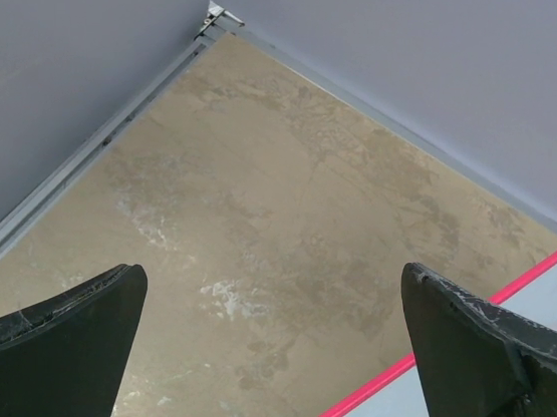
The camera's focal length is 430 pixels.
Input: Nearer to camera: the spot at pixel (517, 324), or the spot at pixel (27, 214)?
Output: The spot at pixel (517, 324)
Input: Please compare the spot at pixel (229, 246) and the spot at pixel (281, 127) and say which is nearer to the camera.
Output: The spot at pixel (229, 246)
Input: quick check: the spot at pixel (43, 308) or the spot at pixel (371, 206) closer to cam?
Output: The spot at pixel (43, 308)
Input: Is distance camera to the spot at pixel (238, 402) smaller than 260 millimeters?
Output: No
